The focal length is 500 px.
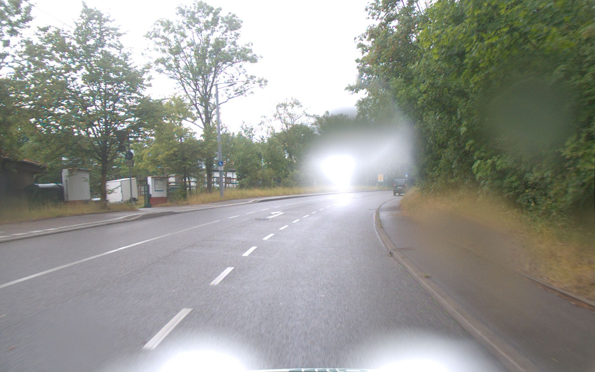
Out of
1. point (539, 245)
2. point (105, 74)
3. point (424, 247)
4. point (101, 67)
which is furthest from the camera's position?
point (105, 74)

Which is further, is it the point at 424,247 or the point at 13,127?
the point at 13,127

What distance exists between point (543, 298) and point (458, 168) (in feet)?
29.0

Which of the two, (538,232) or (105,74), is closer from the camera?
(538,232)

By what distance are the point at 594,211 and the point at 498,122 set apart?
4630mm

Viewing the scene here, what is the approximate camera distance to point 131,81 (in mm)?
22702

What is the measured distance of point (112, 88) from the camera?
23951 millimetres

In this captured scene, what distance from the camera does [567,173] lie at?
29.7ft

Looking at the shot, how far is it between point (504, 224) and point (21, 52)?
1567 centimetres

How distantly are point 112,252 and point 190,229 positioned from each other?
16.6 ft

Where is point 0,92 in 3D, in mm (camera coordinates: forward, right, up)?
(16589, -10020, 2865)

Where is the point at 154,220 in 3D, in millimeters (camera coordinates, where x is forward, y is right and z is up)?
(18790, -5567, -1339)

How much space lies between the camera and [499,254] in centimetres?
861

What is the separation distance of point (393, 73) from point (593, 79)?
12.0m

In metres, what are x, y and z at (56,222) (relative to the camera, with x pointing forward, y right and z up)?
(16.74, -8.22, -1.26)

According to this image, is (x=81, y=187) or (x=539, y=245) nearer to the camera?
(x=539, y=245)

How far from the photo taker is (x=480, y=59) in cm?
1063

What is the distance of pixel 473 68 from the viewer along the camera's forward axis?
12.3 metres

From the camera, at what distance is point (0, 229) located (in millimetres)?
14114

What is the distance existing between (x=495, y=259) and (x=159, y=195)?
30.9 metres

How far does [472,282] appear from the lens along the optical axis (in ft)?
23.5

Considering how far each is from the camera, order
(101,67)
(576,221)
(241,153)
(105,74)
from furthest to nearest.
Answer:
(241,153), (105,74), (101,67), (576,221)

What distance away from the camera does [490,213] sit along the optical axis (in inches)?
459
